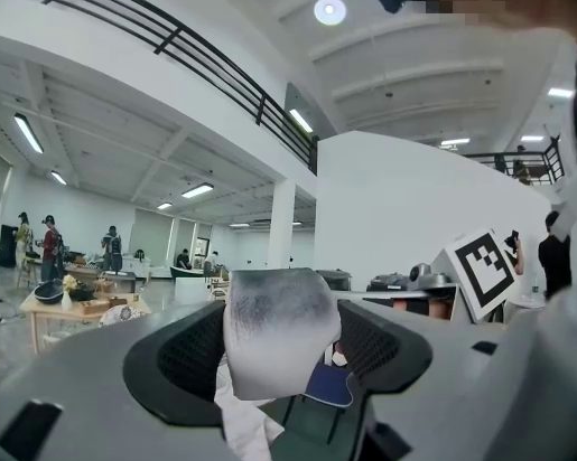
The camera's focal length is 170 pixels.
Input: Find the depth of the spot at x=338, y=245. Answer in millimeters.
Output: 2817 mm
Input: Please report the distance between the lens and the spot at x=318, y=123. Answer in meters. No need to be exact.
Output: 4.30 m
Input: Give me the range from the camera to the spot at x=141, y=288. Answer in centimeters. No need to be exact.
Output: 396 cm
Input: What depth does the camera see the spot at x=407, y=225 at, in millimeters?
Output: 2303 mm
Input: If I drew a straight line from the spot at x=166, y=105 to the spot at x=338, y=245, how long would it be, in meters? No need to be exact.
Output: 2.91 m
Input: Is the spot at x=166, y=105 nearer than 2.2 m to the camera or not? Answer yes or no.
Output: yes
